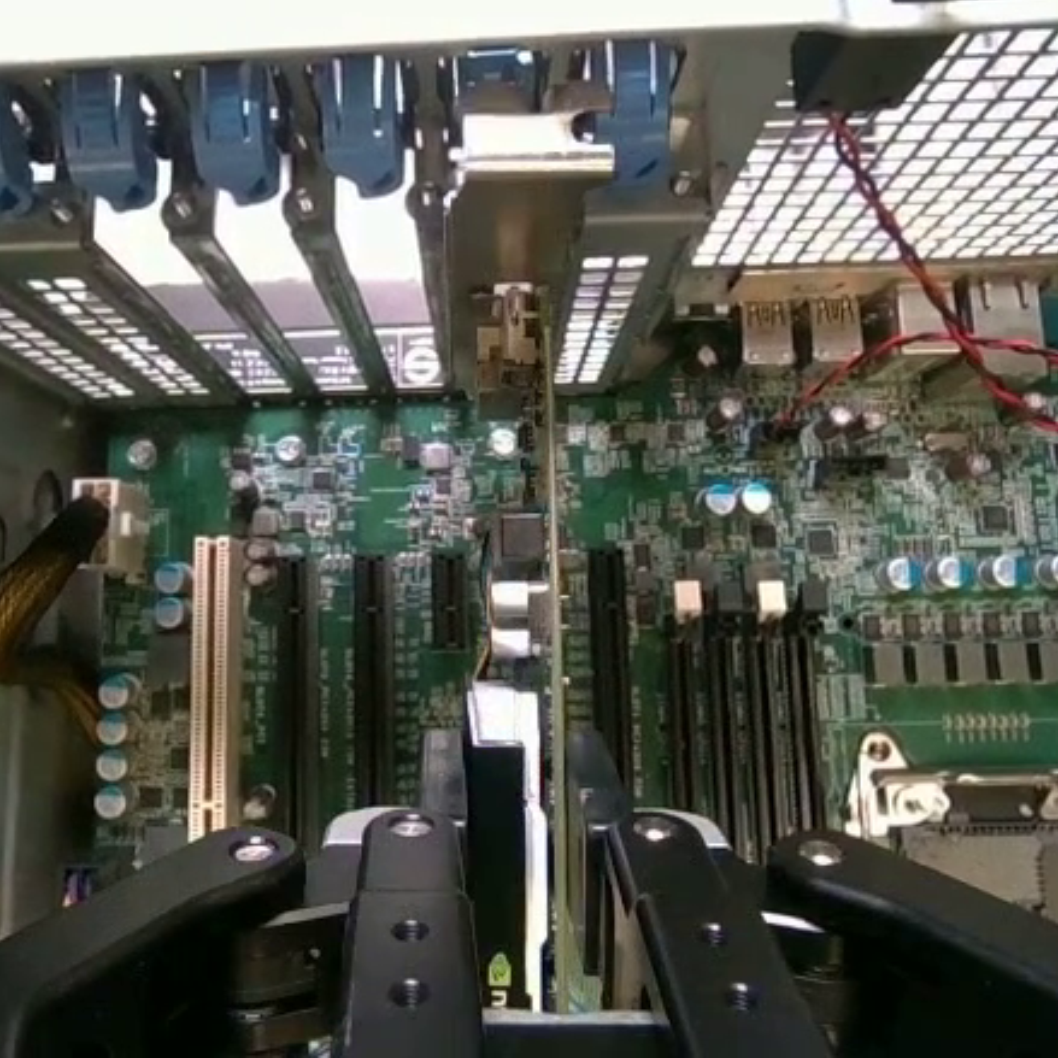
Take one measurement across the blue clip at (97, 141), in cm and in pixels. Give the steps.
Physical size ≈ 1.3 cm
Opposite edges: (64, 145), (148, 135)
Size in the image = √((148 - 64)² + (145 - 135)²) = 85 px
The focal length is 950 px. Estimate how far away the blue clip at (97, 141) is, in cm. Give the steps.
Distance = focal length · physical size / size in the image = 950 · 1.3 / 85 = 14.5 cm
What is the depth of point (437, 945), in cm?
8.3
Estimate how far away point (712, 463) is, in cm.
25.4
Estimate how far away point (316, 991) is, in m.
0.10
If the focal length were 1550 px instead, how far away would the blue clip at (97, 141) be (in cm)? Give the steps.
Distance = focal length · physical size / size in the image = 1550 · 1.3 / 85 = 23.7 cm
